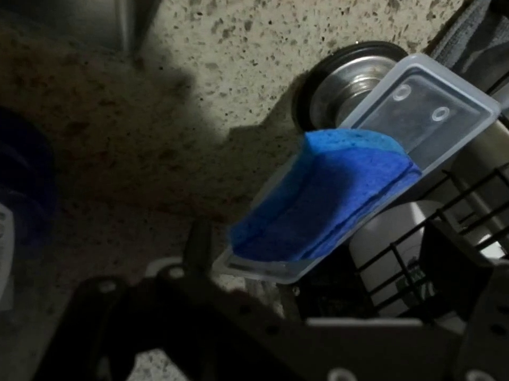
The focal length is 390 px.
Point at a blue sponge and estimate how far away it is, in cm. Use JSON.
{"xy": [353, 168], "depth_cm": 20.1}
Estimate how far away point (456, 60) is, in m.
0.26
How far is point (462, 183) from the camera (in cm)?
27.0
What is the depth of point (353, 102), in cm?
25.6
